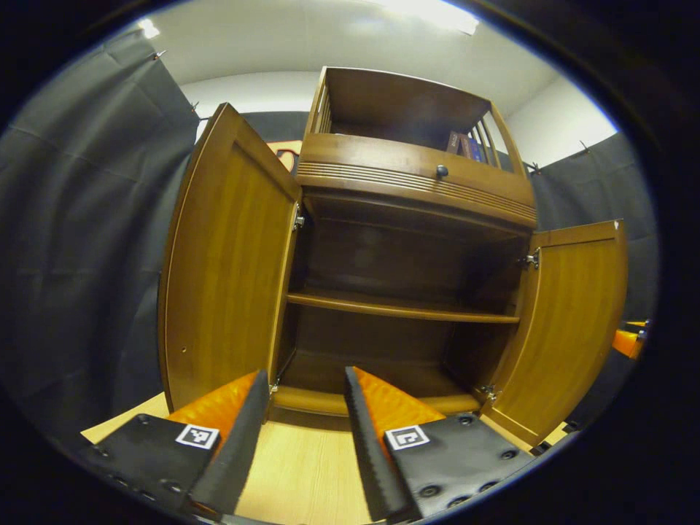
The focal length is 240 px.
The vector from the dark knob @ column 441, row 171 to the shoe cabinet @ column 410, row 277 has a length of forty-five centimetres.
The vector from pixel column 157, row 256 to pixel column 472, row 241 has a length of one hundred twenty centimetres.
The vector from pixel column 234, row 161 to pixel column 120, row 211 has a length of seventy centimetres.
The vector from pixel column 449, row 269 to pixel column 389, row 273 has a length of twenty-three centimetres.
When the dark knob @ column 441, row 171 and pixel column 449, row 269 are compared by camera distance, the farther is pixel column 449, row 269.
